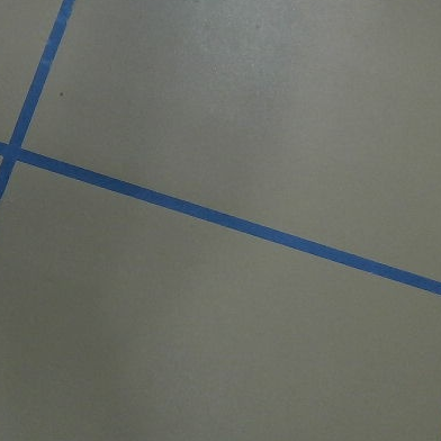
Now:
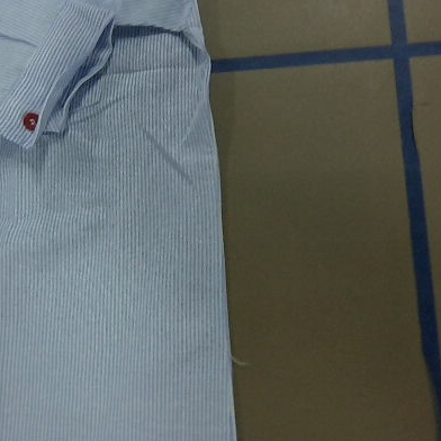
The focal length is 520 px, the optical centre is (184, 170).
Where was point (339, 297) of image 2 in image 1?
out of view
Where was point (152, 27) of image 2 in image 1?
out of view
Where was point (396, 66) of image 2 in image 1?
[3, 163]
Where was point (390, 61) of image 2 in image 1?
[1, 157]
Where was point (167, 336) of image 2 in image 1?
out of view
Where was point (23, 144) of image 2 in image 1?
out of view
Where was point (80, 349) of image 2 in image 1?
out of view
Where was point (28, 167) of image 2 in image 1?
out of view
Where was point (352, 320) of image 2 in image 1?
out of view
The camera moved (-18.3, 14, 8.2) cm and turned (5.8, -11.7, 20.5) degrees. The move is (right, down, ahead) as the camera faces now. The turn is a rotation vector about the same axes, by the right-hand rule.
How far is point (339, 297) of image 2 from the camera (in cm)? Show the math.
In image 1: out of view, so can't triangulate
Estimated depth ≈ 31.9 cm
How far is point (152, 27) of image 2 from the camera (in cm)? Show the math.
In image 1: out of view, so can't triangulate
Estimated depth ≈ 37.7 cm
